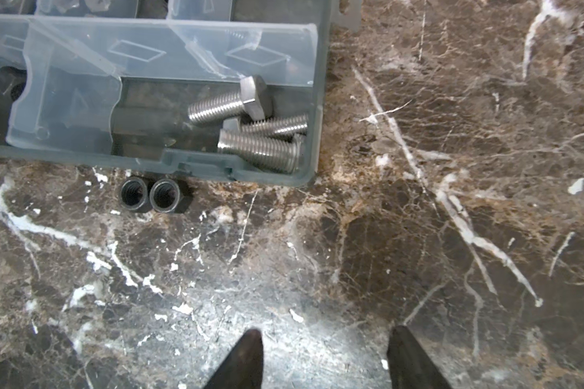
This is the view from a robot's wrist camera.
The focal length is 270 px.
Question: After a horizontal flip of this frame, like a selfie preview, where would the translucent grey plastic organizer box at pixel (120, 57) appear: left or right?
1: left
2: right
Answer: 2

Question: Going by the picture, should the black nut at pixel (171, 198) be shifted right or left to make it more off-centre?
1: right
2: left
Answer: 2

